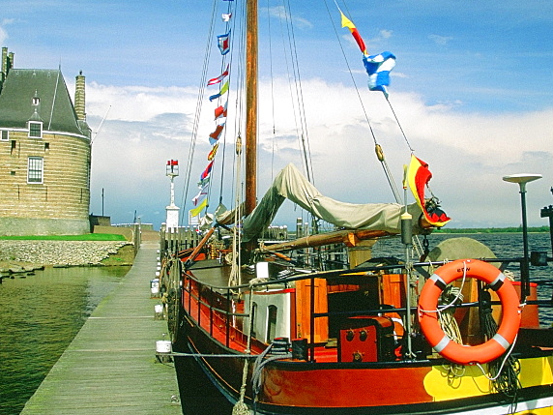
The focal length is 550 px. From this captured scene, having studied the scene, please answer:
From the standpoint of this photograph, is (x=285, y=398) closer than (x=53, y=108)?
Yes

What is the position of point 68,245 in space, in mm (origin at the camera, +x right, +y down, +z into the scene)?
(-16081, 2917, 41373)

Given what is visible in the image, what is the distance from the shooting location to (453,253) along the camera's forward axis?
6.85 metres

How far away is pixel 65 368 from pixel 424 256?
720cm

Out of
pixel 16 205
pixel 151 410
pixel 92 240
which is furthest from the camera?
pixel 16 205

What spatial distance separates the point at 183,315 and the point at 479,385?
1006cm

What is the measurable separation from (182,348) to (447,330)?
1043 centimetres

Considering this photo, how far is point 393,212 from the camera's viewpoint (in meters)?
6.99

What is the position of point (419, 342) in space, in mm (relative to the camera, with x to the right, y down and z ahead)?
(1688, 1617, 6735)

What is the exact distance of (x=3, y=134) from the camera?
1975 inches

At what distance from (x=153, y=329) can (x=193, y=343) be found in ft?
8.93

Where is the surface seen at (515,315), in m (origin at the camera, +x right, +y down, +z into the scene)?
(2.33, 1.06, 5.59)

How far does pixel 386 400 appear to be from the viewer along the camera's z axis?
5745mm

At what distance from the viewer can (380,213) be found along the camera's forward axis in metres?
7.16

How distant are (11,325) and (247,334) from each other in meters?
13.5

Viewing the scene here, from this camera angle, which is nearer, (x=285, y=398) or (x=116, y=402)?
(x=285, y=398)

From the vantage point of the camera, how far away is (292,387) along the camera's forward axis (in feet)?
21.1

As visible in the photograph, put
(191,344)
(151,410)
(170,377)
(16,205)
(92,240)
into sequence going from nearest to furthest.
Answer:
(151,410)
(170,377)
(191,344)
(92,240)
(16,205)

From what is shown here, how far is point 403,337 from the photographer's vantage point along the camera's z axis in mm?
6757

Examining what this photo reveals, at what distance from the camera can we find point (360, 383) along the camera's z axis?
586 centimetres

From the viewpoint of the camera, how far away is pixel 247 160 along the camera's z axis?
1328 cm

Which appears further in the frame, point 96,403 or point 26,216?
point 26,216

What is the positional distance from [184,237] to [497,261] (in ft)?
92.7
